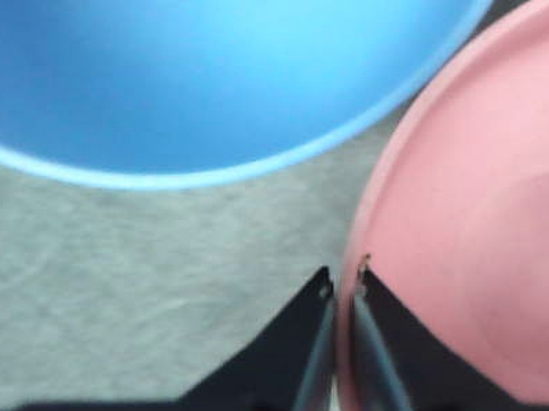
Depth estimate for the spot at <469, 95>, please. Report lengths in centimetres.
roughly 14 centimetres
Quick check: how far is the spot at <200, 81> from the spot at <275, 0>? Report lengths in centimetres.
roughly 4 centimetres
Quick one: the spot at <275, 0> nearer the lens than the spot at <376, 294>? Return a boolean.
false
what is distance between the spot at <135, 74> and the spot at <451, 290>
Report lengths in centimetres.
roughly 10 centimetres
